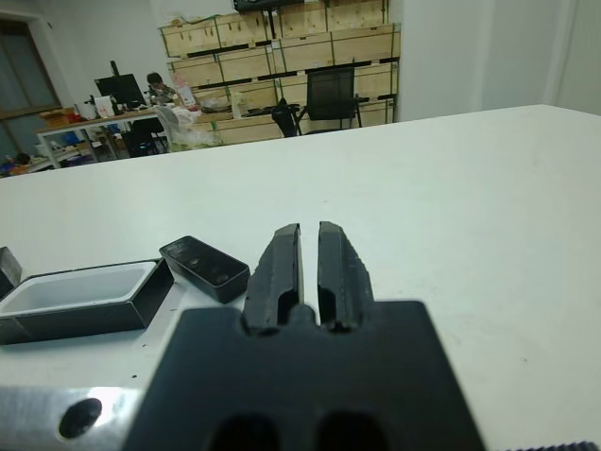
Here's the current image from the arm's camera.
Verify: the point at x=188, y=63 has smaller depth from the camera than the point at x=200, y=191. Yes or no? No.
I need the actual distance from the point at x=200, y=191 to the point at x=576, y=203, not the on-screen one. Give it in inches. 16.5 inches.
Give me the depth of the point at x=294, y=78. Give it in inches. 97.7 inches.
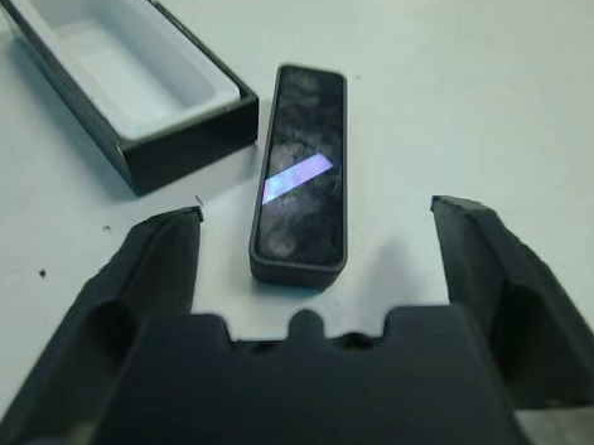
Verify: the point at x=235, y=131 has smaller depth from the camera than the point at x=140, y=75. Yes or no? Yes.
I need the actual distance from the point at x=140, y=75 to the point at x=48, y=107, not the on-screen one. Give it in inches. 1.4 inches.
Give me the depth of the point at x=372, y=80. Give it in inches. 7.0 inches.
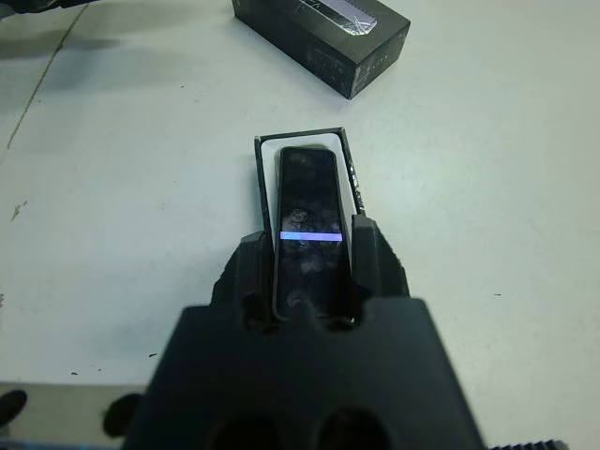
I need the actual distance from the point at x=137, y=343 to the point at x=273, y=170, not the on-screen one. Give it in inches. 4.2 inches.
Give me the depth of the point at x=494, y=375. Give it in inches. 5.3 inches.
